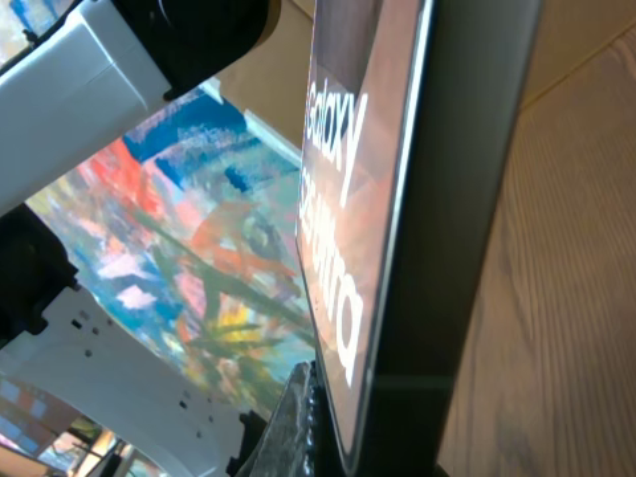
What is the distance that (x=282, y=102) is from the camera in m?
0.764

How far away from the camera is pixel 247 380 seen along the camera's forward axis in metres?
1.479

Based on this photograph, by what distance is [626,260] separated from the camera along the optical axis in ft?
1.196

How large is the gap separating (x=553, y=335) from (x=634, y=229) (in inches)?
4.68

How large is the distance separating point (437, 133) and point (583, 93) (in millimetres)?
650

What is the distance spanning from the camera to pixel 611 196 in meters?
0.419

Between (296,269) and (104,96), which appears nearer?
(104,96)

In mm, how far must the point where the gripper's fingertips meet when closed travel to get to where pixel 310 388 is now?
14

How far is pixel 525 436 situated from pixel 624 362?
0.095m

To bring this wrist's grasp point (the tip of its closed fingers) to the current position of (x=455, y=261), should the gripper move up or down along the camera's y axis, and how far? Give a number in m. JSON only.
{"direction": "up", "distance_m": 0.032}

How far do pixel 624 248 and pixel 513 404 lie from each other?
0.169m

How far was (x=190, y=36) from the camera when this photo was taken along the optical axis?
192 millimetres

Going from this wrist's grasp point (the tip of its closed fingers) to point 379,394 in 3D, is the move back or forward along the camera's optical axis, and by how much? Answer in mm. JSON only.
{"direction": "back", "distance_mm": 44}

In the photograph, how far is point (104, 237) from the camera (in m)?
1.155

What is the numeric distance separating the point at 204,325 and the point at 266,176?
623 mm

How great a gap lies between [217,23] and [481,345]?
1.276 ft

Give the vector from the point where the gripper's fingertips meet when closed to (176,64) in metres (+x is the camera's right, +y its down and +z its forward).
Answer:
(-0.066, -0.115, 0.104)

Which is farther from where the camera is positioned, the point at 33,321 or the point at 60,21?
the point at 33,321

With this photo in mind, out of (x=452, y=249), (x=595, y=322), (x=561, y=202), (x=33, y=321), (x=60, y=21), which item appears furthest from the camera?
(x=561, y=202)

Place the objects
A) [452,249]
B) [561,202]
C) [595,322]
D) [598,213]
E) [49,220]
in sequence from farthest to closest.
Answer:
[49,220], [561,202], [598,213], [595,322], [452,249]

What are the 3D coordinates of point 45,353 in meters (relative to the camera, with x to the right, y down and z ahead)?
(-0.186, 0.078, 0.294)

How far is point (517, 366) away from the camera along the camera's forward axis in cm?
39.1

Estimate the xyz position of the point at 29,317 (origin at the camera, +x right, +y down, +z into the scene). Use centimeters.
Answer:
(-19.5, 5.3, 29.1)

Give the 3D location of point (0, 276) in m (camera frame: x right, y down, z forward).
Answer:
(-0.210, 0.025, 0.284)

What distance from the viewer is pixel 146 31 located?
19.1 centimetres

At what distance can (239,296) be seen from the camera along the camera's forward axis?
1182mm

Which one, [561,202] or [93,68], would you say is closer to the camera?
[93,68]
